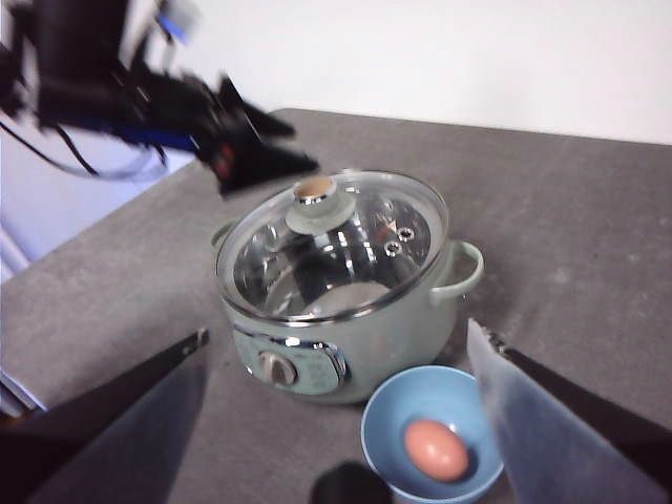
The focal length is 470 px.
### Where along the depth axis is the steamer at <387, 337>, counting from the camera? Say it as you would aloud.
Four hundred nine millimetres.

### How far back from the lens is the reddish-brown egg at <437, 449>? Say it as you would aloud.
Three hundred ninety millimetres.

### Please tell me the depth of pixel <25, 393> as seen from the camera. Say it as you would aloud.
Five hundred eighty-one millimetres.

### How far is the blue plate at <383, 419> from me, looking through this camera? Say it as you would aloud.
Four hundred nineteen millimetres.

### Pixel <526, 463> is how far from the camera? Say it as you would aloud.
One hundred two millimetres.

